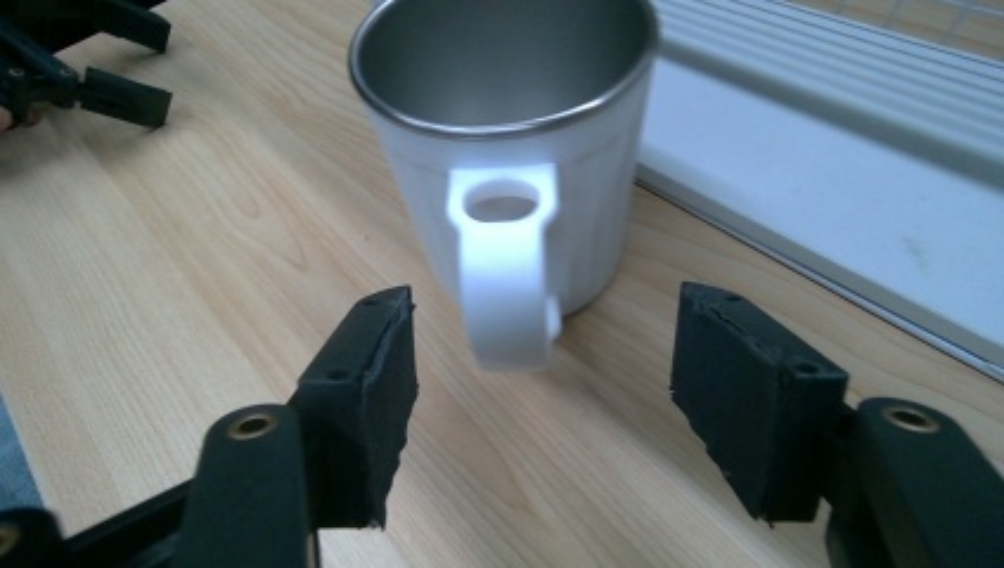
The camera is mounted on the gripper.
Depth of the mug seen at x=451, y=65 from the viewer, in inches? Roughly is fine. 7 in
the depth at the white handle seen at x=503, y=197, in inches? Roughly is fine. 5 in
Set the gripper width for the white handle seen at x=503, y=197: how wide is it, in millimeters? 20 mm
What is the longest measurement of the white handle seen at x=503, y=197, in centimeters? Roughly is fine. 5 cm
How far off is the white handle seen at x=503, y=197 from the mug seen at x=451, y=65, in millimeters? 62 mm
